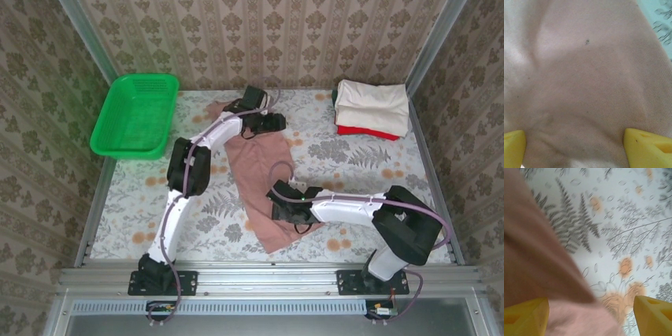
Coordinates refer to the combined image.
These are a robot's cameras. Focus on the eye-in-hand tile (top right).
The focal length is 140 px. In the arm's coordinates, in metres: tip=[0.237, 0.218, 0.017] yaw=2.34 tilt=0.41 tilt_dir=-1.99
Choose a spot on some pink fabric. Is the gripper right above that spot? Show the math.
Pink fabric: at (575, 80)
Where the gripper would land: (575, 135)
Error right in the image ≈ 0.000 m
Error up in the image ≈ 0.037 m
Image right, in the arm's axes = (cos(yaw), sin(yaw)) = (cos(2.34), sin(2.34)) = (-0.696, 0.718)
Image up, in the arm's axes = (-sin(yaw), cos(yaw)) = (-0.718, -0.696)
Move = error right * image right + error up * image up = 0.000 * (-0.696, 0.718) + 0.037 * (-0.718, -0.696) = (-0.027, -0.026) m
Goal = tip + move = (0.237, 0.218) + (-0.027, -0.026) = (0.210, 0.192) m
Distance to move = sqrt((-0.027)^2 + (-0.026)^2) = 0.037 m
Lined up (within 0.02 m)? 0.037 >= 0.02, so no
